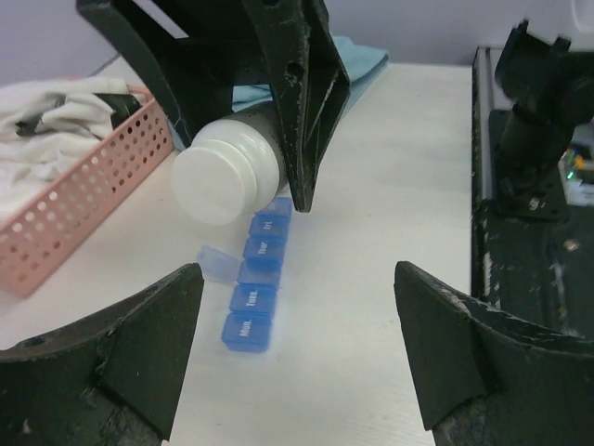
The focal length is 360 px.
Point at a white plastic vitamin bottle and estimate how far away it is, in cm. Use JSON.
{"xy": [227, 176], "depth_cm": 15.6}
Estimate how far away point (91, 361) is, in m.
0.070
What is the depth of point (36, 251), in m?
0.365
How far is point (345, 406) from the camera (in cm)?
27.4
